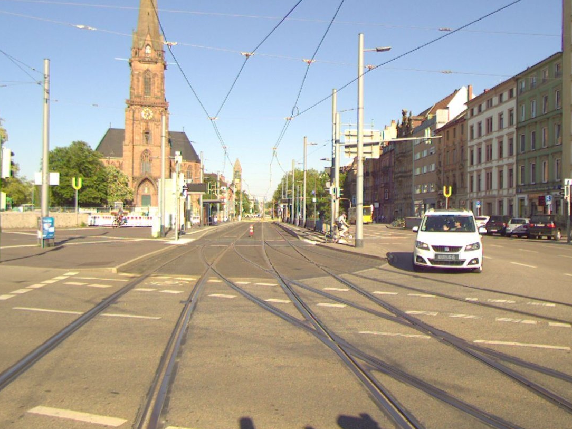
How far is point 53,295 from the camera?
31.8ft

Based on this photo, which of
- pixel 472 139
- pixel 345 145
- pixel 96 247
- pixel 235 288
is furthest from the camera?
pixel 472 139

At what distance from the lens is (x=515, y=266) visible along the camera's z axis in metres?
14.5

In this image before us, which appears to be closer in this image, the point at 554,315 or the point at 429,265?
the point at 554,315

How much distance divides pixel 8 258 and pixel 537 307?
15305 millimetres

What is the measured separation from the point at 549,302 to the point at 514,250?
38.2 feet

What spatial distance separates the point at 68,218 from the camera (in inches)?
1895

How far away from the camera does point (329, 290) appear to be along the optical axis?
10276 millimetres

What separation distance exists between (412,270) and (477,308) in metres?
5.38

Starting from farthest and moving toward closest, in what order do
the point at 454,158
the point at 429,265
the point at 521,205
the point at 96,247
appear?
the point at 454,158
the point at 521,205
the point at 96,247
the point at 429,265

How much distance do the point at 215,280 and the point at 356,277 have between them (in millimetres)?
3349

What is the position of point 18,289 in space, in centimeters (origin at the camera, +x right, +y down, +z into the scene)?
(-520, 140, 1024)

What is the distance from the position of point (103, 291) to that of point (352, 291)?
4.82 meters

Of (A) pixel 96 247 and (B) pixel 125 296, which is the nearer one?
(B) pixel 125 296

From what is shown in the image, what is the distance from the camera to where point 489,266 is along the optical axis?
14.6 m

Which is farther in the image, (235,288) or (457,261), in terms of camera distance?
(457,261)

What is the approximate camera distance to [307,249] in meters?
21.5

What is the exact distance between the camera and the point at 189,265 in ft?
48.5

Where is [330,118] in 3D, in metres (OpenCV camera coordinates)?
(2.80, -5.79, 32.68)

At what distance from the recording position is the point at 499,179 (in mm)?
62207

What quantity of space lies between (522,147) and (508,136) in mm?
3819

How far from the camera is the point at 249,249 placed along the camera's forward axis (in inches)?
849

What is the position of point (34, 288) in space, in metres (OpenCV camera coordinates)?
(-4.98, 1.41, 10.45)
